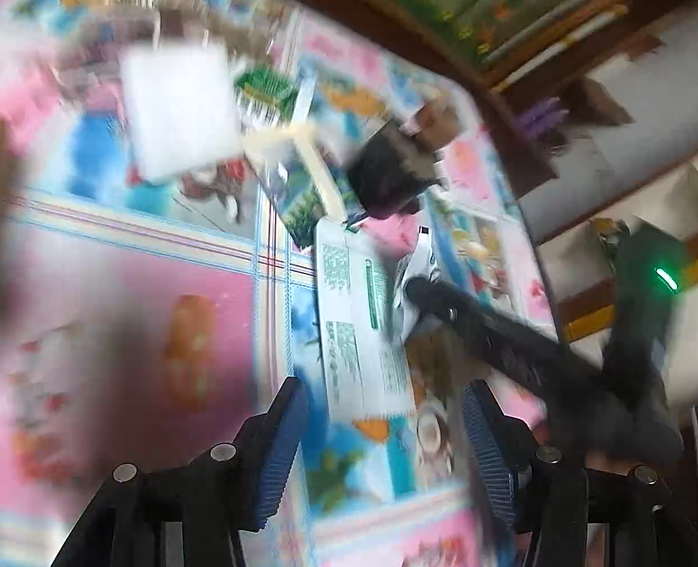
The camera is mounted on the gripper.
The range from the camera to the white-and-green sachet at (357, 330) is 21 centimetres.
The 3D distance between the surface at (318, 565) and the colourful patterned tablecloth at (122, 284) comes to 16 centimetres.
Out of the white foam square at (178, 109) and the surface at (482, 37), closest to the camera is the white foam square at (178, 109).
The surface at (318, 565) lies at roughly 13 centimetres from the camera.
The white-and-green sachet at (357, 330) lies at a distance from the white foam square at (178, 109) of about 17 centimetres.
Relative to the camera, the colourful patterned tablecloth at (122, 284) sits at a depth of 14 centimetres.
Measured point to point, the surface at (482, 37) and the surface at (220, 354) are 146 centimetres apart.
